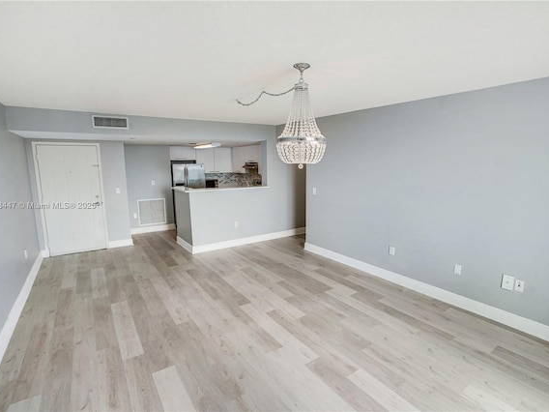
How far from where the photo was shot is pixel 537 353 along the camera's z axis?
2286mm

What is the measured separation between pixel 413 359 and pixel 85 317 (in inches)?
124

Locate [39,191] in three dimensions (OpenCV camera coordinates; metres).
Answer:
(-3.81, -0.24, 4.66)

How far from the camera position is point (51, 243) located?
16.1ft

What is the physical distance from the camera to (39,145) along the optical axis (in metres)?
4.62

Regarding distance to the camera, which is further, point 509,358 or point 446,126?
point 446,126

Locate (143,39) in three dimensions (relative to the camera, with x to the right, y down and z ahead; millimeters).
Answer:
(-757, -967, 1649)

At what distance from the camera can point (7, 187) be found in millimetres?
3184

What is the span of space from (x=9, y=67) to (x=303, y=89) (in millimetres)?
2149

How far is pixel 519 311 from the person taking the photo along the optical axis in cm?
260

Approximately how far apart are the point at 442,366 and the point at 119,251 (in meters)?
5.11

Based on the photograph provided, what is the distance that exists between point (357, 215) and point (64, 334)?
366 centimetres

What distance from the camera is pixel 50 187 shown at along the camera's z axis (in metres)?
4.76

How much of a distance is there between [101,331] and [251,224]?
325 centimetres

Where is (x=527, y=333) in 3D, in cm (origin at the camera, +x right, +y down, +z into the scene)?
(235, 118, 255)

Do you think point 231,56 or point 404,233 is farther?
point 404,233

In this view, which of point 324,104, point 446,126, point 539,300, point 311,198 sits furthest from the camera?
point 311,198

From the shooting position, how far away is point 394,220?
362 centimetres

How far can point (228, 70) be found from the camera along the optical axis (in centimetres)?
218

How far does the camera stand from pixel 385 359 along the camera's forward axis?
2.25 meters

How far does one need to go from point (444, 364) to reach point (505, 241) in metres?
1.35

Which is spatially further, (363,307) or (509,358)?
(363,307)

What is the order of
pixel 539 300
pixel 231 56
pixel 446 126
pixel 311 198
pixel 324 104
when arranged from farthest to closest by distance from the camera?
pixel 311 198 → pixel 324 104 → pixel 446 126 → pixel 539 300 → pixel 231 56
